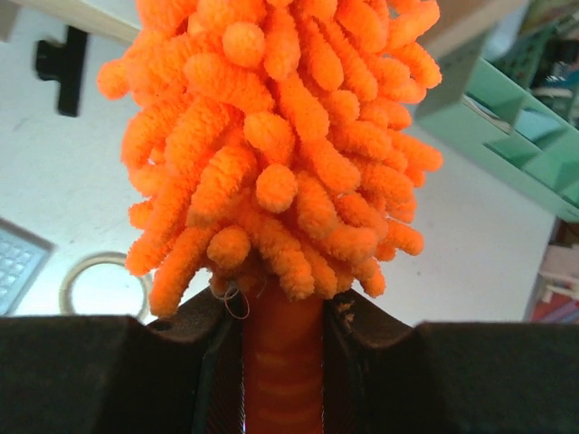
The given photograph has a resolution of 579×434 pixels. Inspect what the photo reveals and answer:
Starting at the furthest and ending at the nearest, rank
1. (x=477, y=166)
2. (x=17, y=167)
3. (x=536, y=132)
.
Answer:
(x=477, y=166) → (x=536, y=132) → (x=17, y=167)

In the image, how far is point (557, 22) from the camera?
42.3cm

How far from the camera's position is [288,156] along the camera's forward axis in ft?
0.269

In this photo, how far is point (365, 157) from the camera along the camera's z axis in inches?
3.65

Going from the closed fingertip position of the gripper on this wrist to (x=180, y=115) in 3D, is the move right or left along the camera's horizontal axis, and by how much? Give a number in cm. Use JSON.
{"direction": "left", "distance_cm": 2.3}

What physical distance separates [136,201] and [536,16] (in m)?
0.525

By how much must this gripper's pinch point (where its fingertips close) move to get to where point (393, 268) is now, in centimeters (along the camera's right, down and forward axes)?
(14.7, 4.9, 34.5)

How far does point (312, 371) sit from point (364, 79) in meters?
0.079

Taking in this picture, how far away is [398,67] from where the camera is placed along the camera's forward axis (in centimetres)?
9.3

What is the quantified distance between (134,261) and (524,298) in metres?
0.639

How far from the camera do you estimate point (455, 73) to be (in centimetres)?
45.3

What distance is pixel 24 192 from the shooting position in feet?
1.221

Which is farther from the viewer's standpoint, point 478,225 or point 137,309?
point 478,225

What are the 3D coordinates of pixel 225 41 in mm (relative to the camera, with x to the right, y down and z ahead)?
(-13, -37, 73)

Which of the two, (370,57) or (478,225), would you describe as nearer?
(370,57)

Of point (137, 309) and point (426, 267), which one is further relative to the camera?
point (426, 267)

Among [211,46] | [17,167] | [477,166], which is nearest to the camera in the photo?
[211,46]

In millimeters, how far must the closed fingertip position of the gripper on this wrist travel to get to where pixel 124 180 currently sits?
315

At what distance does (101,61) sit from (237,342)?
41.4cm

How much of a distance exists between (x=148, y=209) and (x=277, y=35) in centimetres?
5.0

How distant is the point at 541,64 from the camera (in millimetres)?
438

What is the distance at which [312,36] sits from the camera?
82mm

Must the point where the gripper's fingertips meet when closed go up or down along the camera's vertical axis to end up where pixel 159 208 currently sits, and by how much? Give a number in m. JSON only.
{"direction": "up", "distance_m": 0.020}

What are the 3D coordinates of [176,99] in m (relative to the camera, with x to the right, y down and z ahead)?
(-0.025, -0.027, 0.081)

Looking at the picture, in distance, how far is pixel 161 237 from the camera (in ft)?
0.266

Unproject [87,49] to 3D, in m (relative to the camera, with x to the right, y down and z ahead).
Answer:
(-0.219, -0.187, 0.386)

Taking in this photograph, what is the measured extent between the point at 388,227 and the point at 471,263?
49.7cm
